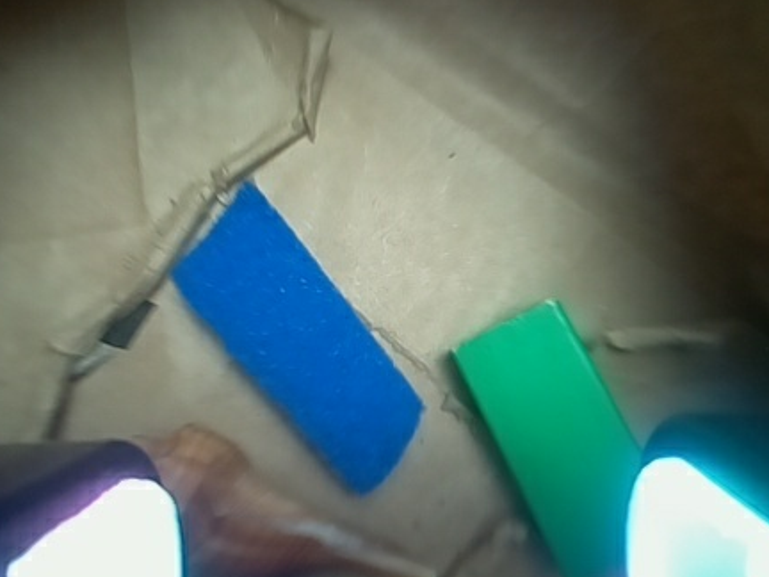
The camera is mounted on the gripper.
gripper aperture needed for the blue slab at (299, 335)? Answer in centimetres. 2.9 centimetres
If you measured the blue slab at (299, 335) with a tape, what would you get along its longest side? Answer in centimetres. 7.0 centimetres
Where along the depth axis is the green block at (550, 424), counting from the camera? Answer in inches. 5.5 inches
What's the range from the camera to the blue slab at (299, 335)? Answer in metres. 0.136 metres
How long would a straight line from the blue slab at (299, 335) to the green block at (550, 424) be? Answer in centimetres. 6.4 centimetres
